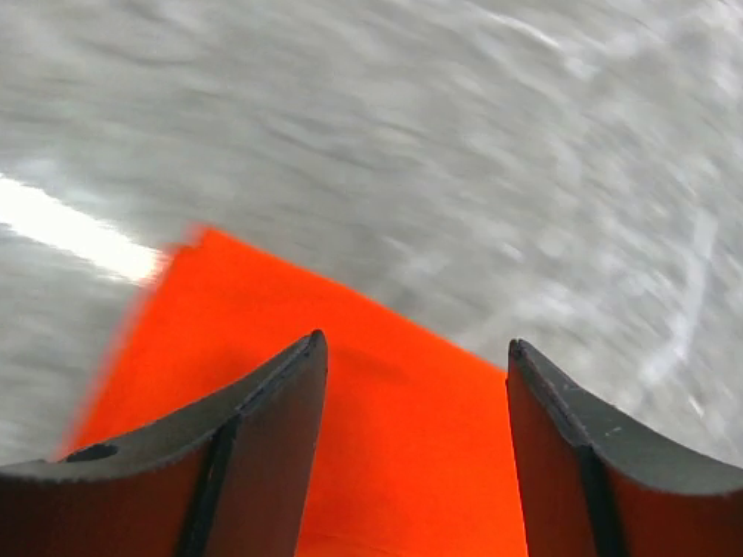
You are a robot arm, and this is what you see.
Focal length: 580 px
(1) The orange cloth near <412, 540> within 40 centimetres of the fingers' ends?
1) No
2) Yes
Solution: 2
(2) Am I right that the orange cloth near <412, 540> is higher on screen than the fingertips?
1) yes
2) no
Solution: 2
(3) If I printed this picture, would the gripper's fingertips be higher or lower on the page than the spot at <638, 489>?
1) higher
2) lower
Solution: 1
